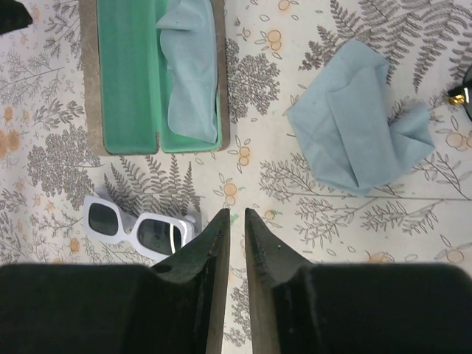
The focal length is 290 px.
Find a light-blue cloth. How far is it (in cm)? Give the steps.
Location: (356, 154)
Opposite edges: (316, 78), (400, 176)
Apparent size = √((400 - 316)² + (176 - 78)²) = 129 px
Real size ≈ 9.3 cm
Depth = focal length · real size / apparent size = 290 · 9.3 / 129 = 20.9 cm
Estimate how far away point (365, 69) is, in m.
0.18
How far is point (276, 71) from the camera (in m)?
0.23
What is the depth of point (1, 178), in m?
0.44
